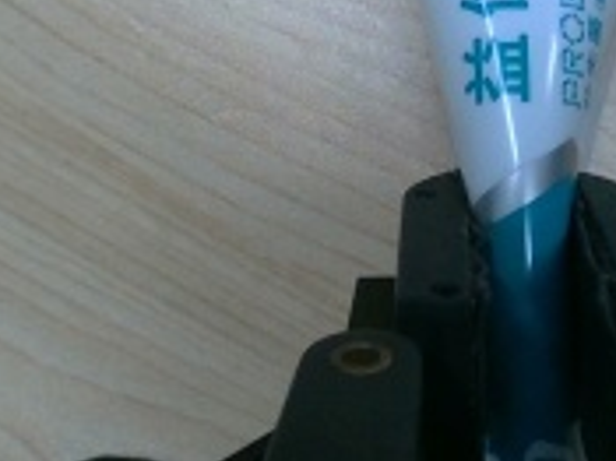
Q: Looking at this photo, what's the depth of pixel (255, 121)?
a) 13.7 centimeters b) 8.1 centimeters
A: a
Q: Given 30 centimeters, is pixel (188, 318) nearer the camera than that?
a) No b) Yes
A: b
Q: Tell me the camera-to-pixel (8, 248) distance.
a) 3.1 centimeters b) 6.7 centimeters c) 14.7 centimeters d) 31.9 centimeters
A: c
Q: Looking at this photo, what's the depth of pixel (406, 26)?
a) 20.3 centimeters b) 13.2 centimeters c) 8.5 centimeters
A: b
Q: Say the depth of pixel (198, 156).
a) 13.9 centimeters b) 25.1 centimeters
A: a
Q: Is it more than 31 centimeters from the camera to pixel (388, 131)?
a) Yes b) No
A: b
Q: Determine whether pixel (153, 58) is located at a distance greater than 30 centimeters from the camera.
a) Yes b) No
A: b
